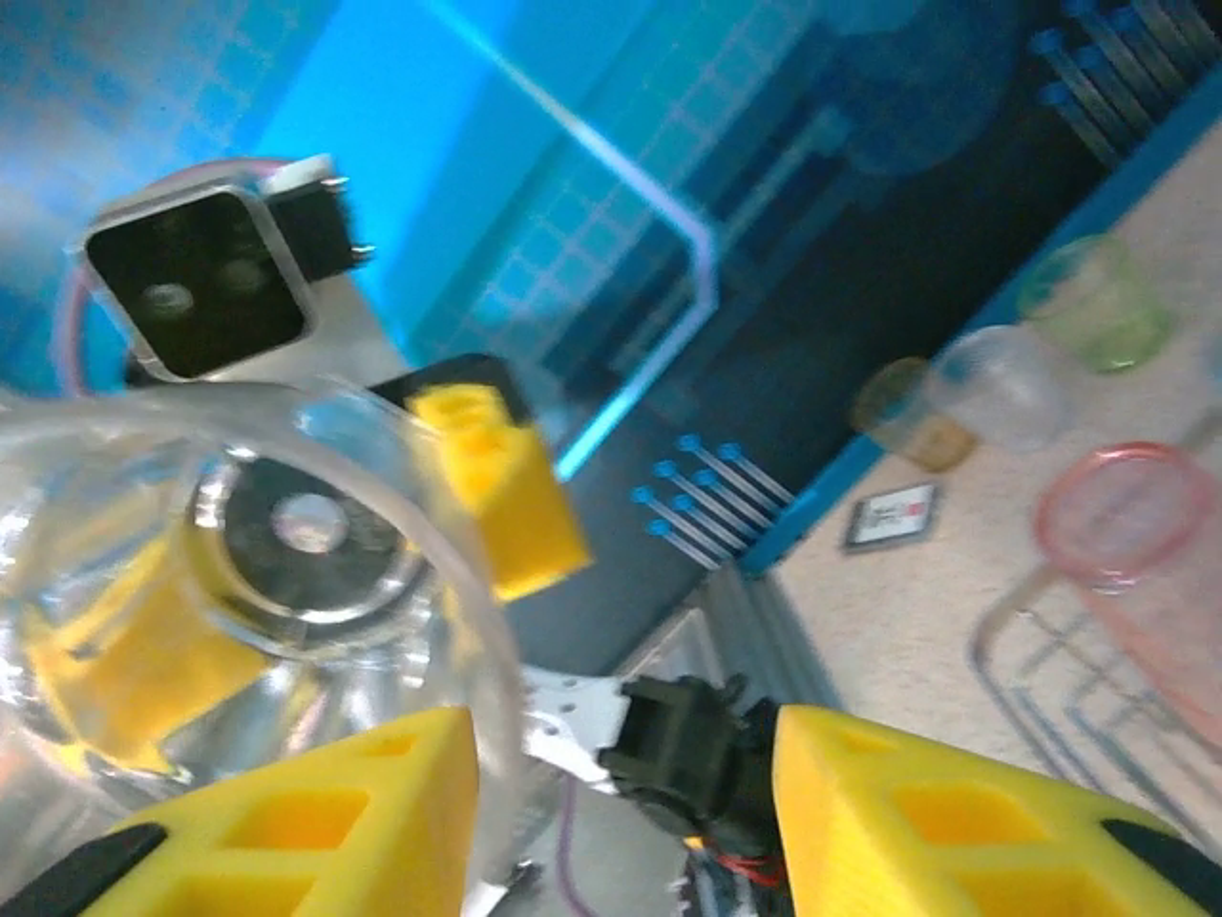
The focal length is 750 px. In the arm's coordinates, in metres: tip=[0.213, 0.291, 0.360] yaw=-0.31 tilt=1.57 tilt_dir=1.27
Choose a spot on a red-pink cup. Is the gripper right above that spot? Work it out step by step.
Red-pink cup: at (1127, 520)
Going straight down, the gripper lands: below the image
Gap right in the image ≈ 0.072 m
Gap up in the image ≈ 0.167 m
Image right, in the arm's axes = (cos(yaw), sin(yaw)) = (cos(-0.31), sin(-0.31)) = (0.952, -0.305)
Image up, in the arm's axes = (-sin(yaw), cos(yaw)) = (0.305, 0.952)
Move = gap right × image right + gap up × image up = 0.072 × (0.952, -0.305) + 0.167 × (0.305, 0.952) = (0.119, 0.137) m
New position = tip + move = (0.213, 0.291) + (0.119, 0.137) = (0.332, 0.428) m
Distance to move = √(0.119² + 0.137²) = 0.181 m
Lined up (within 0.02 m)? 0.181 ≥ 0.02, so no
